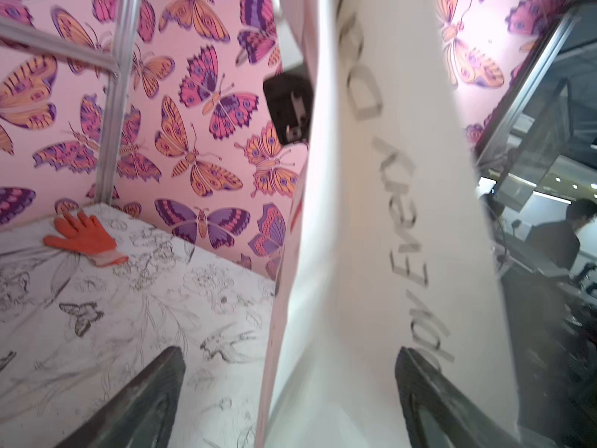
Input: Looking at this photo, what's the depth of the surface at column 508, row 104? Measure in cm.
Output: Depth: 59.7 centimeters.
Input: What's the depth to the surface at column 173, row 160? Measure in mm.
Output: The depth is 754 millimeters.
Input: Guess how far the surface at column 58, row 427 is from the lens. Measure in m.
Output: Looks like 0.324 meters.
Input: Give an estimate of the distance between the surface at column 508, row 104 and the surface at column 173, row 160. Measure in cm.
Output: It's about 89.1 centimeters.
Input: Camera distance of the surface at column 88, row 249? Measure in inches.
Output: The camera is 23.3 inches from the surface at column 88, row 249.
